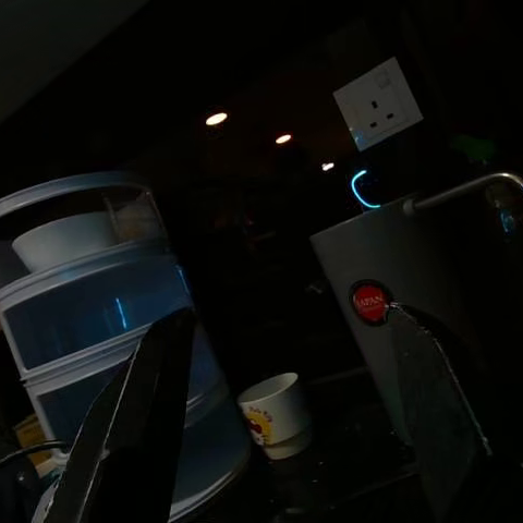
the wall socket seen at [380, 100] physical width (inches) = 3.4
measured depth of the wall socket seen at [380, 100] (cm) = 57.3
